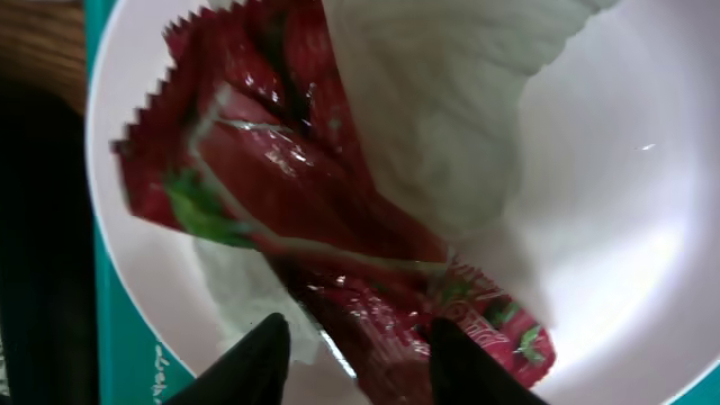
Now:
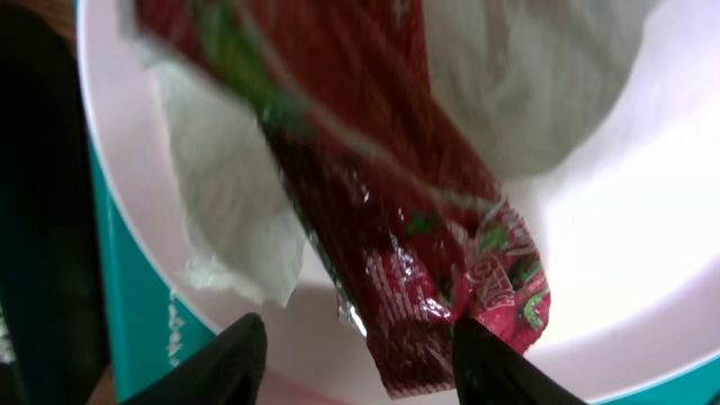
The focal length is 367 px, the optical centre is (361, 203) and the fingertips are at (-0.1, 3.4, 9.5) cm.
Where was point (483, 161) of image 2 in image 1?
[426, 226]
